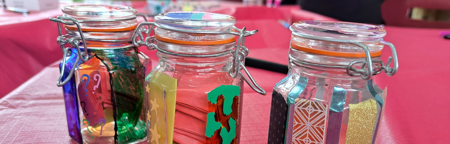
> Is pixel (92, 62) set back farther from the camera than the glass lid at (339, 29)? True or false?
true
> distance from camera to the metal wire clasp at (235, 53)? Round it. Spell it out.
nineteen centimetres
> depth from camera for the orange rubber gasket at (334, 52)
Round it. Spell it out.
seventeen centimetres
> I need to know which is nearer the camera, pixel (134, 102) or pixel (352, 98).
pixel (352, 98)
> Along the viewing direction, how far away is the jar lid at (340, 34)? Round it. Spell it out.
sixteen centimetres
> Camera-to-pixel (360, 105) range? Round it. Spell it out.
eighteen centimetres
